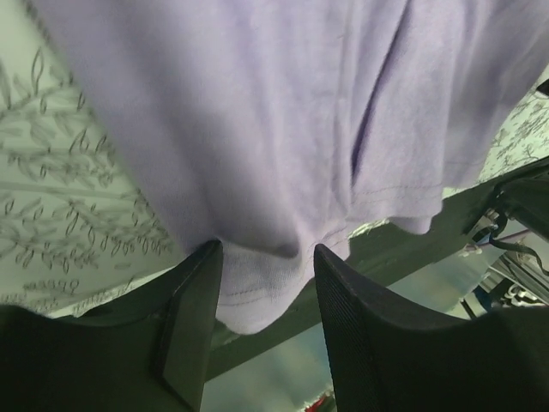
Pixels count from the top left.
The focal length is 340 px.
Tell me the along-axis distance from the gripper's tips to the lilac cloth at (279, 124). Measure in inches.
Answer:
Close to 0.6 in.
